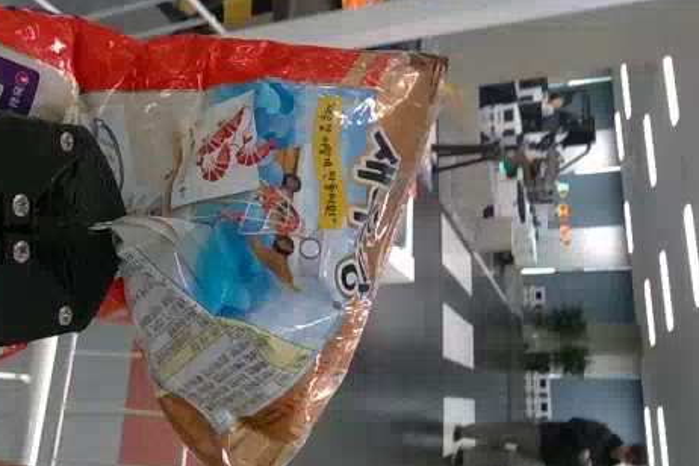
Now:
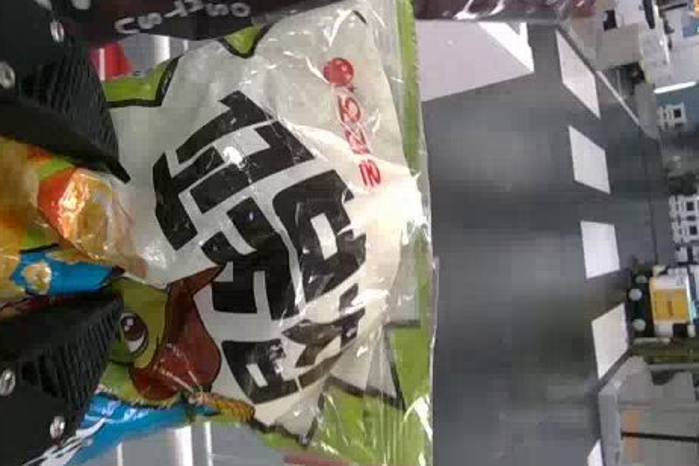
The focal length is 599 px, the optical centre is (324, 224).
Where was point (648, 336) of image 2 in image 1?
out of view
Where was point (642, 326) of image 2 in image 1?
out of view
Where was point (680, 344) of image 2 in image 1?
out of view
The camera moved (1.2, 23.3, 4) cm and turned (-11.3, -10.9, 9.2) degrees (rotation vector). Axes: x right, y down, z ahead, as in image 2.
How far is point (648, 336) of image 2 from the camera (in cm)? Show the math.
In image 1: out of view, so can't triangulate
Depth ≈ 596.7 cm
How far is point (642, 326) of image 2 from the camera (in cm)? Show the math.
In image 1: out of view, so can't triangulate
Depth ≈ 598.8 cm
